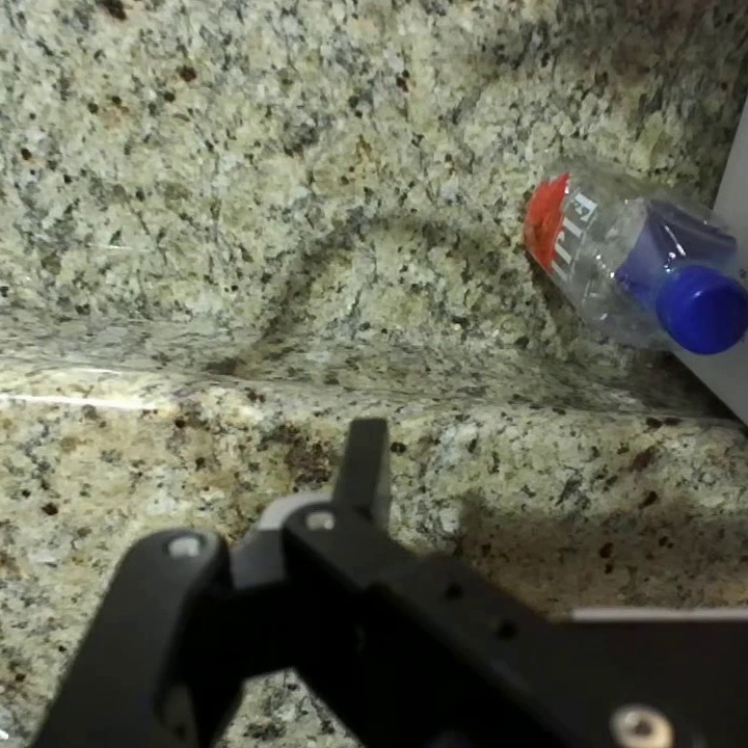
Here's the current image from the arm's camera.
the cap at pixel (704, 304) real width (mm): 34
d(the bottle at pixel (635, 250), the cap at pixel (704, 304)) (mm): 41
